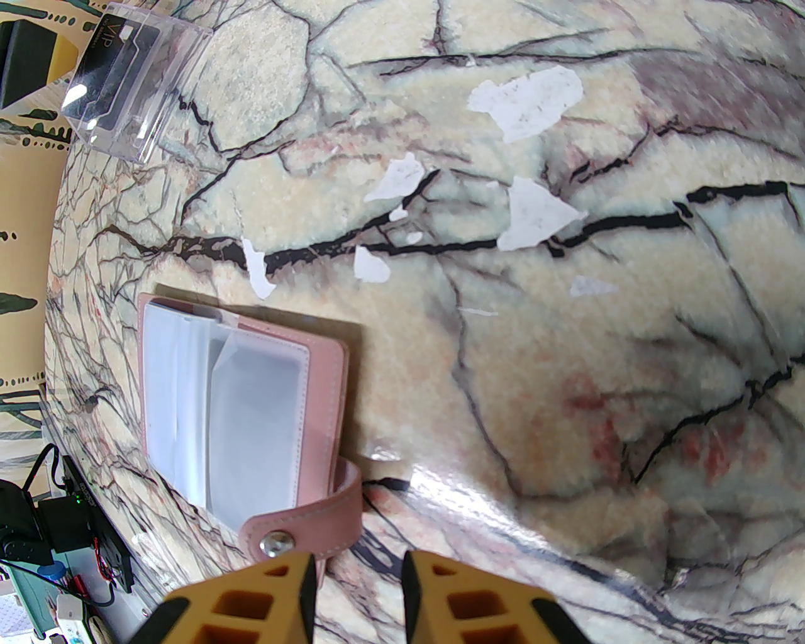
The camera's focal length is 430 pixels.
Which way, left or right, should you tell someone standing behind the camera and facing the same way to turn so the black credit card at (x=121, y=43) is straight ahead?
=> left
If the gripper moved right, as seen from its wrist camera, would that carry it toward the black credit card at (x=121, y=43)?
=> no
